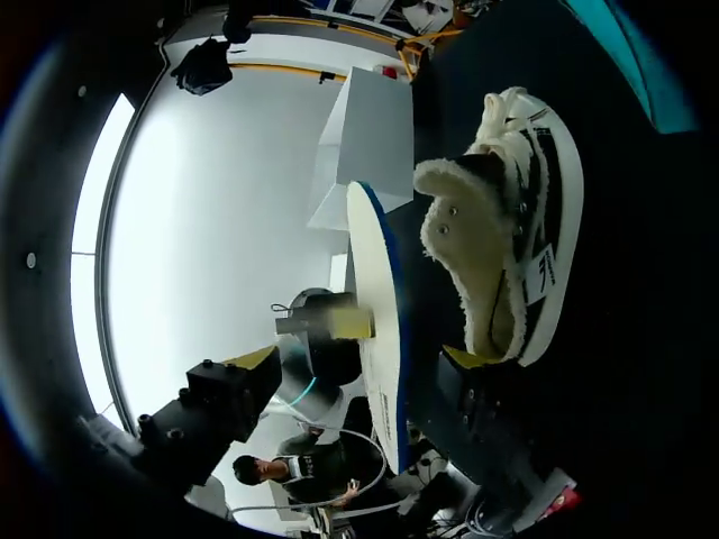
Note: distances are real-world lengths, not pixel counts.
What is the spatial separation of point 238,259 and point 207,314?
1.388 ft

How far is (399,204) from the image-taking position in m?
0.43

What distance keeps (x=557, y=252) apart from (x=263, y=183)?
5.243ft

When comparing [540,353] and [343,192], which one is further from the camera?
[343,192]

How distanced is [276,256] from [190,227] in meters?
0.64

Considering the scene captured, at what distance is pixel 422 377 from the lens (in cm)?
32.4

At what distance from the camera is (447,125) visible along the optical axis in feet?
1.00

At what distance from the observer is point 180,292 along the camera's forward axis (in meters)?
1.21

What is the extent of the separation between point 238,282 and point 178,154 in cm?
107.7

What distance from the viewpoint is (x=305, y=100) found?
1.48 metres

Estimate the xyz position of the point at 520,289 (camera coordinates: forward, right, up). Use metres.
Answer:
(0.120, 0.097, -0.013)

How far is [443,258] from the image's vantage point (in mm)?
185

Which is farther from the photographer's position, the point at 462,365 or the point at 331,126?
the point at 331,126

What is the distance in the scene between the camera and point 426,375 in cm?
31.6

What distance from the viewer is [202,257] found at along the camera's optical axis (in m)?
1.27

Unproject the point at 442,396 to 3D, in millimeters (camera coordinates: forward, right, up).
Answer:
(275, 111, -177)

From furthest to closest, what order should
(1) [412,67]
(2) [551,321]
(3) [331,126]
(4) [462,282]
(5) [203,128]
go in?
(1) [412,67] → (5) [203,128] → (3) [331,126] → (4) [462,282] → (2) [551,321]

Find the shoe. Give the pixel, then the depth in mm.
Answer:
[506, 225], 108 mm
